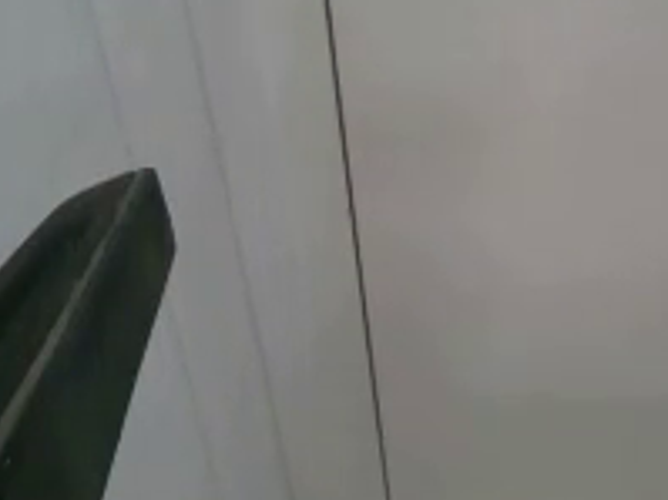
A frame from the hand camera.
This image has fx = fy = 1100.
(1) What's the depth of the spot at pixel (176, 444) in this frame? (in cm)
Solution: 43.2 cm.
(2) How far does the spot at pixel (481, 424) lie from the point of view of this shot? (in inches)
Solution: 28.2 in.
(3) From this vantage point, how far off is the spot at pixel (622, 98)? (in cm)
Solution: 54.9 cm.
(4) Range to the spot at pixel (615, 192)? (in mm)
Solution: 588 mm.
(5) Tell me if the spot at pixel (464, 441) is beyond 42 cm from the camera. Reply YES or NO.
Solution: YES.
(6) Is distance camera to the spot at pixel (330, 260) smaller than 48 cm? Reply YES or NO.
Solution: NO.
